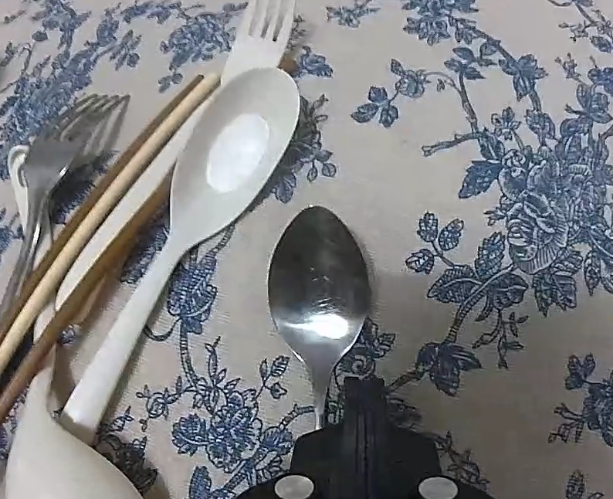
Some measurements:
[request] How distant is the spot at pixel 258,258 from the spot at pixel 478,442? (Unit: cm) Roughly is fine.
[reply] They're about 9 centimeters apart.
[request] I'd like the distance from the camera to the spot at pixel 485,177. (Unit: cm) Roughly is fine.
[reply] Depth: 15 centimeters.
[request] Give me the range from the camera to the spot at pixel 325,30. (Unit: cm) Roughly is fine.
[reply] 19 centimeters.
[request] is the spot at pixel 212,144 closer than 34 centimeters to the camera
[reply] Yep
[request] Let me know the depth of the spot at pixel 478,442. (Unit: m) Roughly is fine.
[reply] The depth is 0.12 meters.
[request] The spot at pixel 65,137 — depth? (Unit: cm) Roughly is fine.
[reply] About 17 centimeters.
